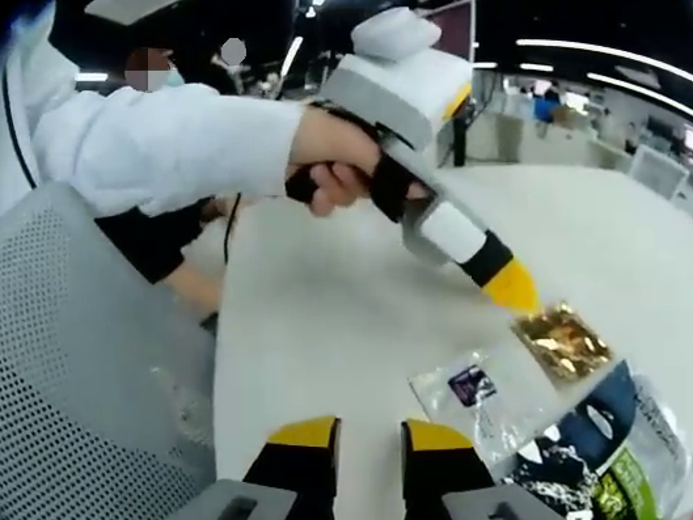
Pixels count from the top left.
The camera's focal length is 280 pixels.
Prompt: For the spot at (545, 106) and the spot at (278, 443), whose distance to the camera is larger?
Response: the spot at (545, 106)

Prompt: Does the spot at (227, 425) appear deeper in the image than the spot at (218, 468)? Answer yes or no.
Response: yes

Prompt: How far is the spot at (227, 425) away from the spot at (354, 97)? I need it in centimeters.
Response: about 19.1 cm

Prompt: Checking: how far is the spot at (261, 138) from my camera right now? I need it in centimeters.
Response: about 13.6 cm

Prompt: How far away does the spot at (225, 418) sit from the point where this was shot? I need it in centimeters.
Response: about 13.2 cm

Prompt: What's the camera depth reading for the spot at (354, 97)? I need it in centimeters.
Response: about 12.5 cm

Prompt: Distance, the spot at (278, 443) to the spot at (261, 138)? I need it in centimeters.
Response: about 14.4 cm

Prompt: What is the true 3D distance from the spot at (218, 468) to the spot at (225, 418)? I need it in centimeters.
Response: about 3.2 cm

